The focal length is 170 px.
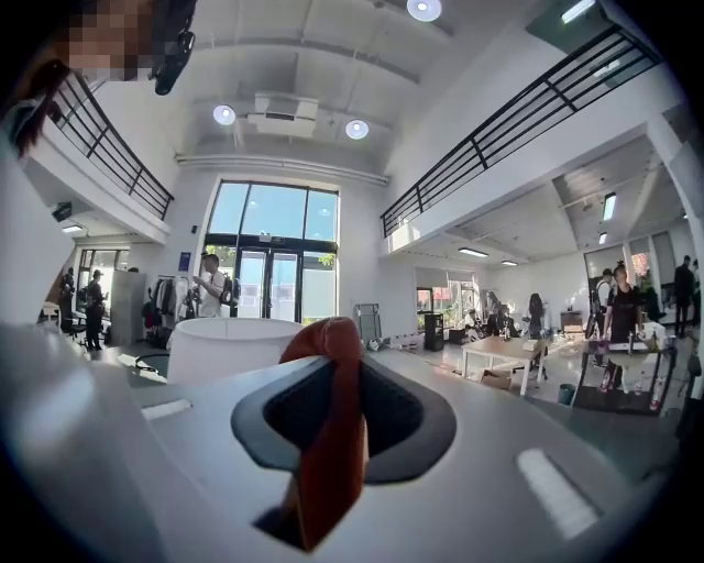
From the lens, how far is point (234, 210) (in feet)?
12.04

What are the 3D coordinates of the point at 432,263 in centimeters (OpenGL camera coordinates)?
(262.7, 41.3, -490.2)

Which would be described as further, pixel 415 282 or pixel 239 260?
pixel 415 282

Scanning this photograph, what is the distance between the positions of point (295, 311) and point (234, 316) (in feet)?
4.72

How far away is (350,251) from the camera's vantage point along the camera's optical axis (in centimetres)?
415.6

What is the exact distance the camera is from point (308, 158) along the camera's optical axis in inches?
154.31

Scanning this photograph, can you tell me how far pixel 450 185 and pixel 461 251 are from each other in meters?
1.58

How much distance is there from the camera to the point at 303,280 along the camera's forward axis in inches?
156.06

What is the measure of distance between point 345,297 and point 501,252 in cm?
426.6

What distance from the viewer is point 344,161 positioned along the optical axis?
4.27 m

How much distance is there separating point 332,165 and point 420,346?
543.6 cm

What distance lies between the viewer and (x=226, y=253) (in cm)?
346.9

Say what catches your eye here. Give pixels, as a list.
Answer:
- shade [232, 342]
- cloth [328, 463]

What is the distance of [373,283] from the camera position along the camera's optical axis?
13.752 feet

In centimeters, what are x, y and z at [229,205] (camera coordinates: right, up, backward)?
(-319.0, 189.6, -363.8)

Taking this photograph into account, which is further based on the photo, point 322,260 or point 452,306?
point 452,306

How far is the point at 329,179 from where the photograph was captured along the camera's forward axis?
14.083ft

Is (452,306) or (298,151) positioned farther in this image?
(452,306)
